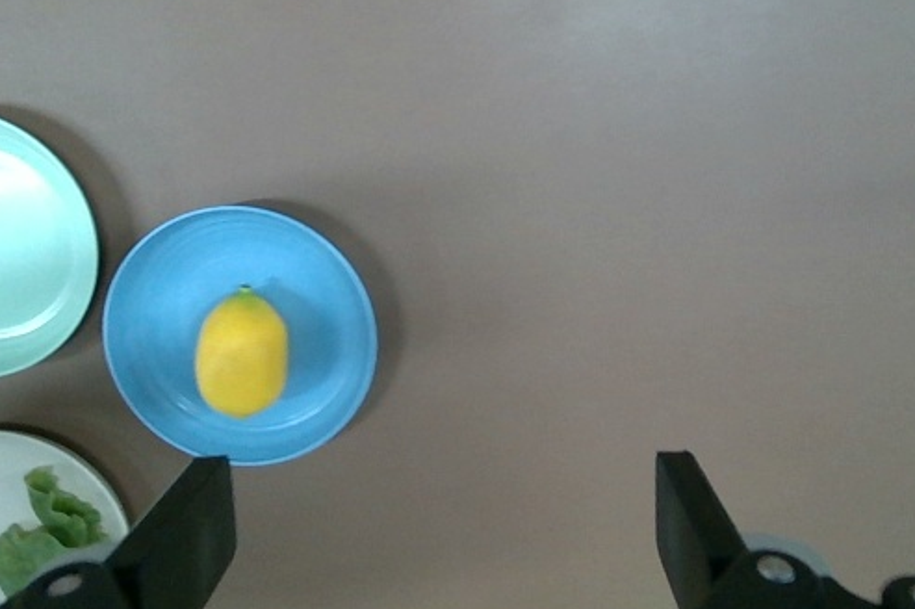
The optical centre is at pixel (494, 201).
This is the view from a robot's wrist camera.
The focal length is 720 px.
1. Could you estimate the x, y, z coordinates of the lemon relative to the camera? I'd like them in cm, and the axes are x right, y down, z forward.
[-17.1, 10.1, 48.2]
